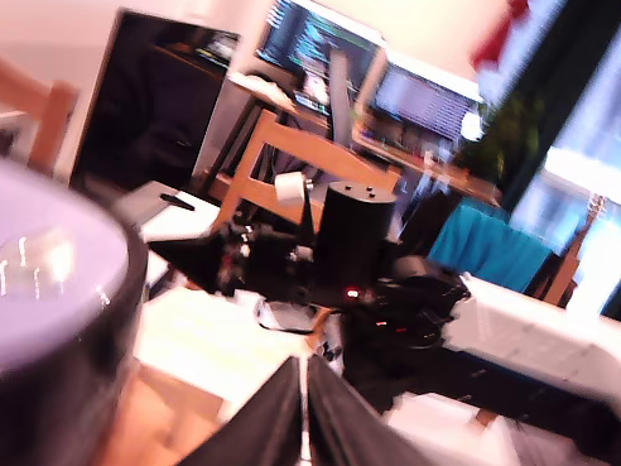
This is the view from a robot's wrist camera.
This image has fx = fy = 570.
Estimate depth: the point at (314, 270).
Approx. 40.9 cm.
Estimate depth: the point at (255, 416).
Approx. 9.8 cm.
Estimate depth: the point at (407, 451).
Approx. 8.7 cm.
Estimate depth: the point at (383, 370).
Approx. 41.9 cm.
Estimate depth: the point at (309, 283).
Approx. 41.1 cm.
